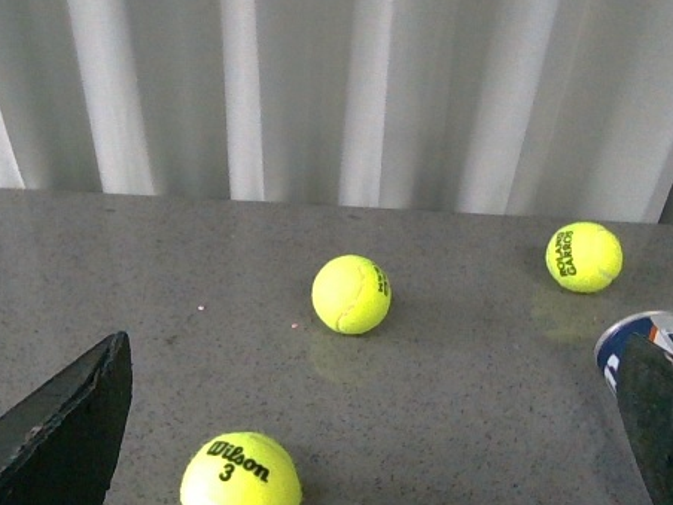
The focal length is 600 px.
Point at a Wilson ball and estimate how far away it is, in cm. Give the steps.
Pixel: (238, 495)
Opposite edges: (179, 496), (302, 496)
Span in the image = 302 - 179 = 123 px
True span ≈ 6.9 cm
Depth = focal length × true span / span in the image = 600 × 6.9 / 123 = 33.7 cm
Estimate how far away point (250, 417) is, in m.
0.43
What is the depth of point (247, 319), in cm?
52.5
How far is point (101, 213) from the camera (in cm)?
66.9
